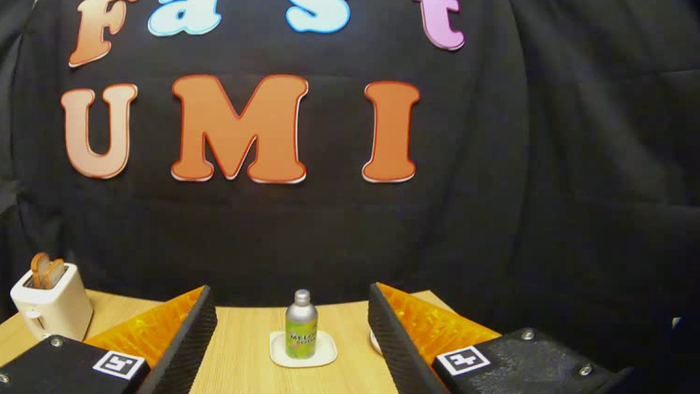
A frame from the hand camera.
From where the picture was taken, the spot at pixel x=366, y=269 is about 888 millimetres away.
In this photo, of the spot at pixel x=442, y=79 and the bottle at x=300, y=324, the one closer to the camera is the bottle at x=300, y=324.
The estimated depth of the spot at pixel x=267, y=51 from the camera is 690 millimetres.
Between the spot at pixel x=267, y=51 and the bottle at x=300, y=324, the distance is 737 millimetres.
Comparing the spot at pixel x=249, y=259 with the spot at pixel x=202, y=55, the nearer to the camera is the spot at pixel x=202, y=55.
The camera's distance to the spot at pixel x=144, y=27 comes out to 592 millimetres.
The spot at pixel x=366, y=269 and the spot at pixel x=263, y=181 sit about 420 millimetres from each other.
